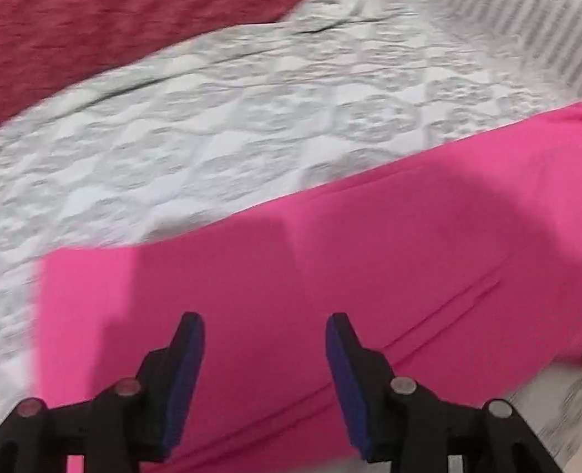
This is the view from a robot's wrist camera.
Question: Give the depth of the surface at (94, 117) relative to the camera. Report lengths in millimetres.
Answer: Close to 325 mm.

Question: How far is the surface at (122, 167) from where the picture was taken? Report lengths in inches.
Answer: It's roughly 11.2 in from the lens.

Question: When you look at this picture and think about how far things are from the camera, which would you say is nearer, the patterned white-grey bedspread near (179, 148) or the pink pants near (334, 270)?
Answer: the pink pants

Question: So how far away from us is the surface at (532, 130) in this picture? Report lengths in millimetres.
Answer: Around 301 mm.

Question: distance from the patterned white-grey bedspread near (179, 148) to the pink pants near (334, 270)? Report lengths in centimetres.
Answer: Around 19.3 cm.

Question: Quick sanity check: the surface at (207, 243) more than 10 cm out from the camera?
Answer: Yes

